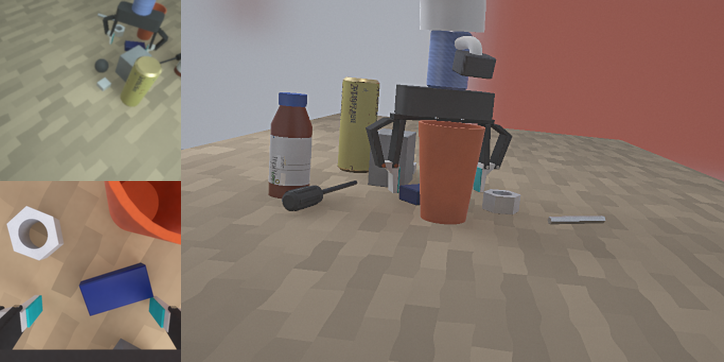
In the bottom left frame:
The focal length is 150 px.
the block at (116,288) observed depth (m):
0.137
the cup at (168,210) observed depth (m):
0.114
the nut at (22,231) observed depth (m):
0.135
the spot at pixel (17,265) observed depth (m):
0.155
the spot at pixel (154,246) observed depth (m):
0.144
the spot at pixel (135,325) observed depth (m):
0.162
